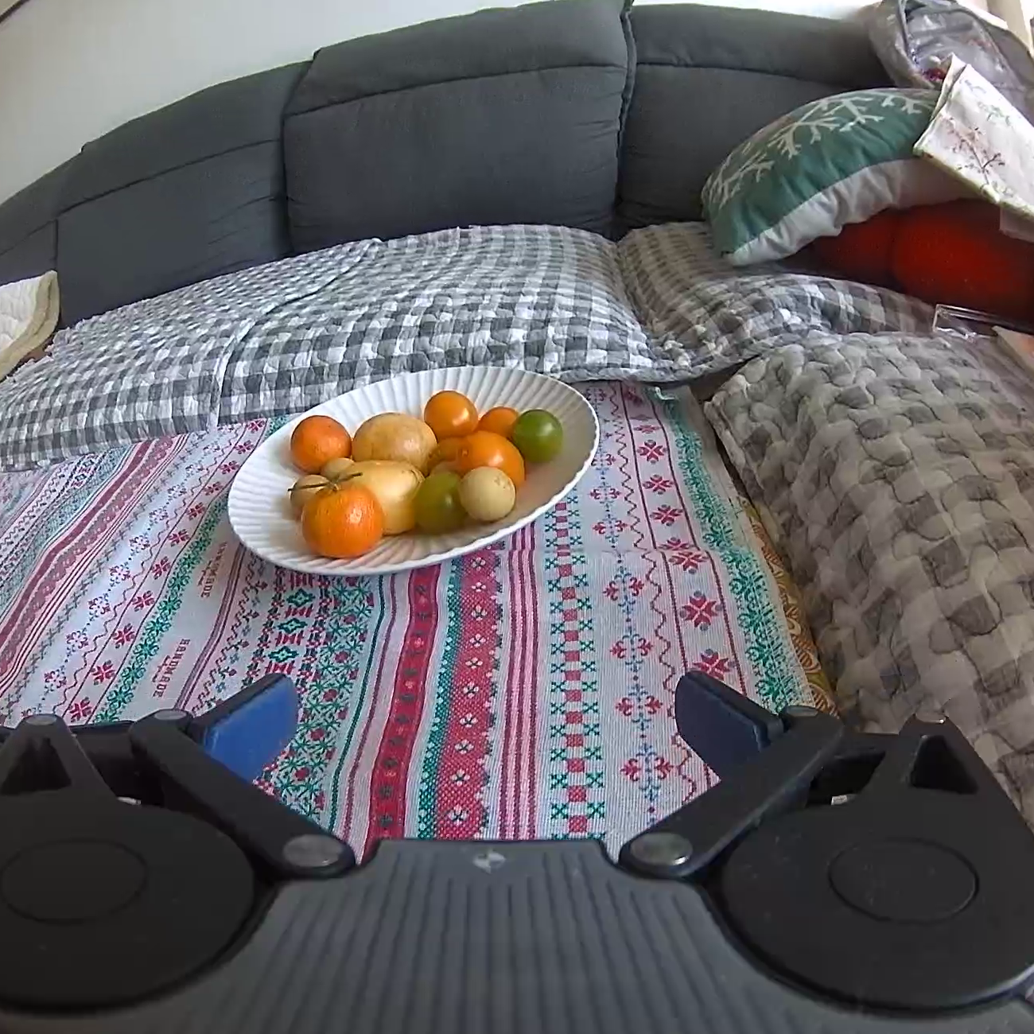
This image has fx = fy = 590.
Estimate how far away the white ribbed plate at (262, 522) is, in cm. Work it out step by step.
Real size ≈ 20.6 cm
Edge pixels: (232, 524), (595, 416)
Size in pixels = sqrt((595 - 232)^2 + (524 - 416)^2) = 379 px
Distance from the camera = focal length * real size / size in pixels = 590 * 20.6 / 379 = 32.1 cm
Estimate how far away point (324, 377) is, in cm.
46.1
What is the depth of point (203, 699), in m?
0.255
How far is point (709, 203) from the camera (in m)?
0.518
